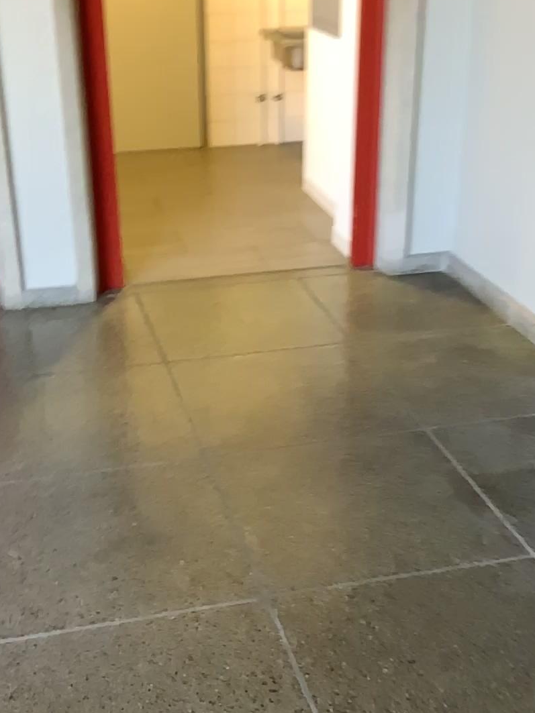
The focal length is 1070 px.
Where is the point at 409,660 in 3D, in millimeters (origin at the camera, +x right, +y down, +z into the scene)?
(300, 643, 2247)

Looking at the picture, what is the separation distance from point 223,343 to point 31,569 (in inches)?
56.7

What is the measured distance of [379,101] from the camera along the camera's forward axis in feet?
13.9

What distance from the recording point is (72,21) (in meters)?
3.81

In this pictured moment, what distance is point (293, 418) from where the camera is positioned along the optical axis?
3.27 m

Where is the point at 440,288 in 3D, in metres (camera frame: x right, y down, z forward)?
(0.69, -0.27, 4.32)

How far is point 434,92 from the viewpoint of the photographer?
14.1 feet

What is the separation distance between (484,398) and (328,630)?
1.27m

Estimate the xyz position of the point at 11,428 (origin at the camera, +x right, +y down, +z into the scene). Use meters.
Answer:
(-0.77, 0.22, 3.21)

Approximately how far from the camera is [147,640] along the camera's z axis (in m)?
2.32

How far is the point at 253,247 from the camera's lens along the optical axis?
15.6 ft

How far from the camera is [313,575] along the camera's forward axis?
253 centimetres

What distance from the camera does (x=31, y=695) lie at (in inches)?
84.7

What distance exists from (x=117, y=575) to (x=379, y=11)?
8.38 ft

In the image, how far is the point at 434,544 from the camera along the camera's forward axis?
264cm
